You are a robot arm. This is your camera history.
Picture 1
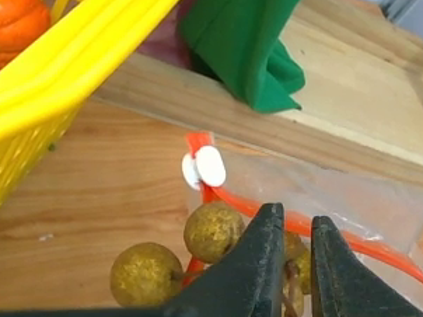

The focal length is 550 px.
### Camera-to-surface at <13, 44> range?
34.5 cm

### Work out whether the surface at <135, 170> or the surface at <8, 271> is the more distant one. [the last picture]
The surface at <135, 170>

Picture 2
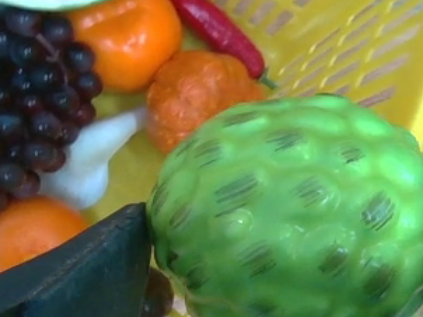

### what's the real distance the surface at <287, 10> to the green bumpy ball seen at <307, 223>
29.2 cm

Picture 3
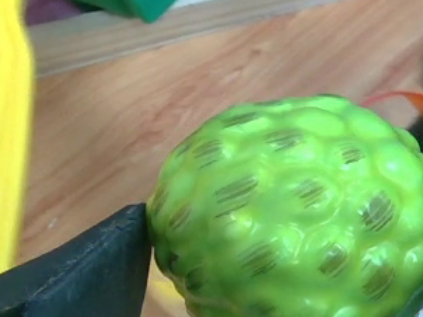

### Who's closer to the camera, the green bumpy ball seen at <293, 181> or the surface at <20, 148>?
The green bumpy ball seen at <293, 181>

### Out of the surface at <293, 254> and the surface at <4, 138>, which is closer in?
The surface at <293, 254>

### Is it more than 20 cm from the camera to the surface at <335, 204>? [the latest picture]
No

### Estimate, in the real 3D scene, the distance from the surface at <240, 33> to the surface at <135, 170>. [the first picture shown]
13.8 cm

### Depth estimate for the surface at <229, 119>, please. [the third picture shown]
13.5 cm

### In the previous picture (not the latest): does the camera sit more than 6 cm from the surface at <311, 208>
Yes

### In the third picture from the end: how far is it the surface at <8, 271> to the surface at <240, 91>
21.4 cm

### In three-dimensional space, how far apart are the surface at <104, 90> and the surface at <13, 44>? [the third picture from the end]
12.6 cm

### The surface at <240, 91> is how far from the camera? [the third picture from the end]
45.4 cm

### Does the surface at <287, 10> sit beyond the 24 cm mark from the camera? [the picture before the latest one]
Yes

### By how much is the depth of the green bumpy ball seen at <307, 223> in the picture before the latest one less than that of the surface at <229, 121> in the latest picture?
2.3 cm

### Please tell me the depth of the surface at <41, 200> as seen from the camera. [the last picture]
46.4 cm

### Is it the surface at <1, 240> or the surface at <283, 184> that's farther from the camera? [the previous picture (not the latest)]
The surface at <1, 240>

